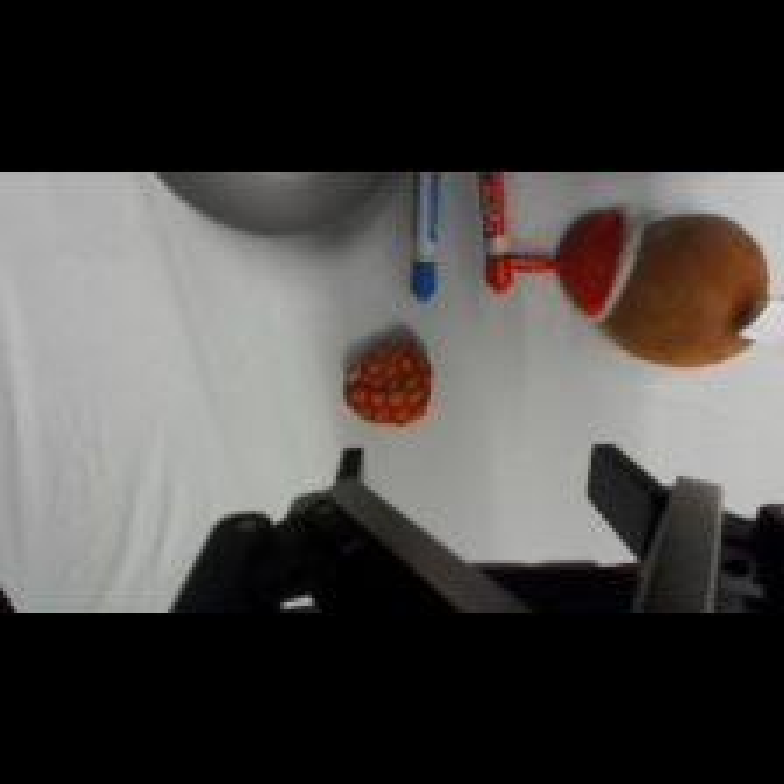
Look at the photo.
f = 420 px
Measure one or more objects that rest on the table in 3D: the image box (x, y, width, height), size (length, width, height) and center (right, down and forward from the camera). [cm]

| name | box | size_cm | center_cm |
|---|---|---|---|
| brown plush toy | [560, 214, 210, 154] | [10.3, 9.3, 8.4] | [17.8, -7.3, 29.7] |
| orange patterned ball | [343, 340, 87, 87] | [6.2, 5.8, 5.4] | [-0.3, -1.4, 33.6] |

